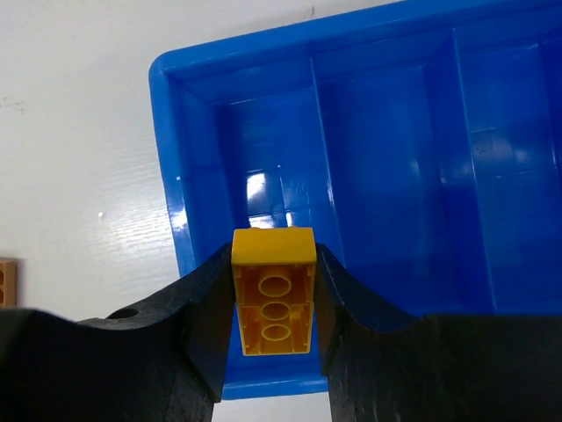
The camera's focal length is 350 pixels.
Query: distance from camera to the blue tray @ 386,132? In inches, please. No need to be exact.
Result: The camera is 10 in from the blue tray @ 386,132.
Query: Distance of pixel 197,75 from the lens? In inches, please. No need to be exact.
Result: Somewhere near 8 in.
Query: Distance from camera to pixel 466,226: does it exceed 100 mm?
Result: Yes.
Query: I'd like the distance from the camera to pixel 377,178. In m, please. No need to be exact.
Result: Pixel 377,178 sits about 0.26 m away.
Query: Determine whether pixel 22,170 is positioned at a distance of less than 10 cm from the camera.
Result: No.
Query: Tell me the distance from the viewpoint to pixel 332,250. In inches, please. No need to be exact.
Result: 10 in, roughly.
